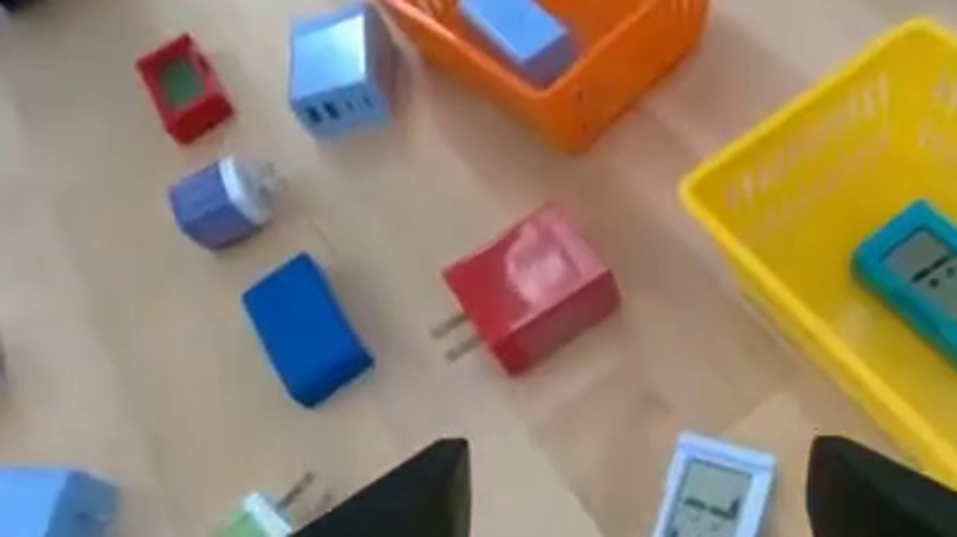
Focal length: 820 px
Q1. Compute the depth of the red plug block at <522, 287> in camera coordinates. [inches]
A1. ~12.5 in.

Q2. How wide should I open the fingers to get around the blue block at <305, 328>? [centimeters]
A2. ~3.7 cm.

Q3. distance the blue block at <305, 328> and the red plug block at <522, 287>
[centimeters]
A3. ~9.8 cm.

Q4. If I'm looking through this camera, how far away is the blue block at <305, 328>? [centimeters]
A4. ~34.4 cm.

